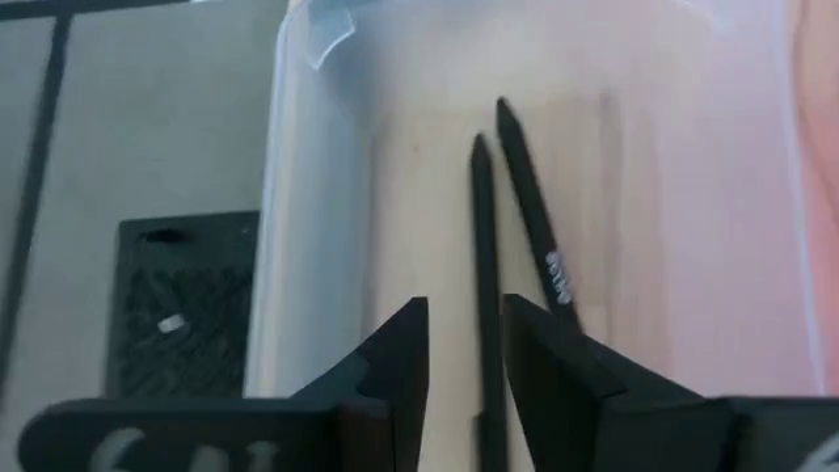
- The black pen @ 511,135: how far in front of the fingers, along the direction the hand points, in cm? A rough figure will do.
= 7
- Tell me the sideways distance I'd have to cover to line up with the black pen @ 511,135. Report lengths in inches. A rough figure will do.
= right by 1
